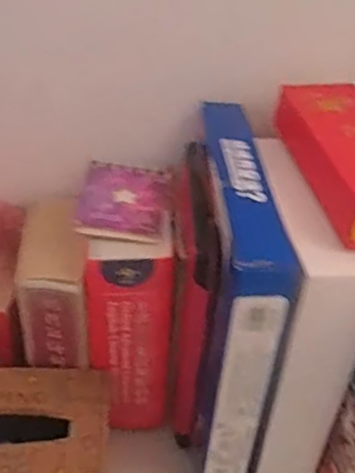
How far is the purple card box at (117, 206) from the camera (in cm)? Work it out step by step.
Edge pixels: (78, 195), (169, 209)
True size ≈ 8.4 cm
Size in the image = √((169 - 78)² + (209 - 195)²) = 92 px
Focal length ≈ 620 px
Distance = focal length × true size / size in the image = 620 × 8.4 / 92 = 56.6 cm
